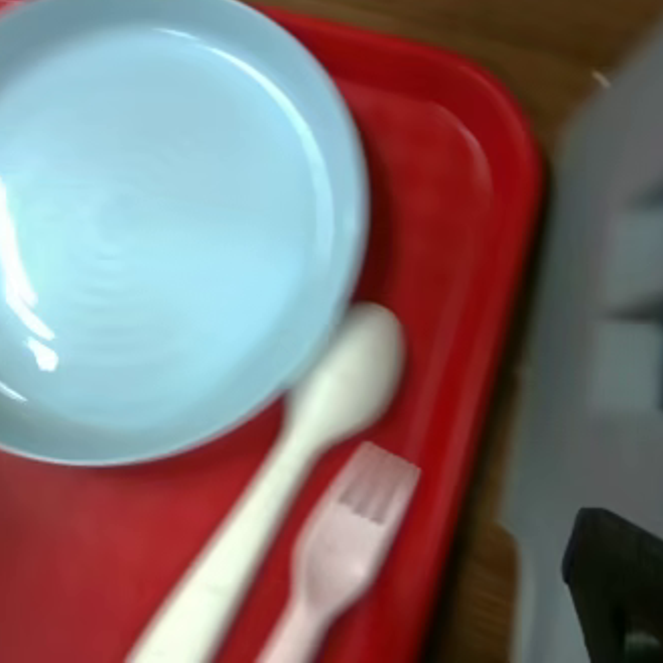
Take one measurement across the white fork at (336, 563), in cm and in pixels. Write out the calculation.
True span ≈ 2.6 cm
Edge pixels: (297, 544), (371, 581)
Span in pixels = √((371 - 297)² + (581 - 544)²) = 83 px
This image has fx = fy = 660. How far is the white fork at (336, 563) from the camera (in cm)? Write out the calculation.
Depth = focal length · true span / span in pixels = 660 · 2.6 / 83 = 20.7 cm
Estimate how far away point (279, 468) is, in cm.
21.9
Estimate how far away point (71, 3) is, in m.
0.259
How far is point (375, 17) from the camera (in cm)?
26.4
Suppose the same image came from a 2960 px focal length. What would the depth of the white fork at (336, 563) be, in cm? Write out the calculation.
Depth = focal length · true span / span in pixels = 2960 · 2.6 / 83 = 92.7 cm
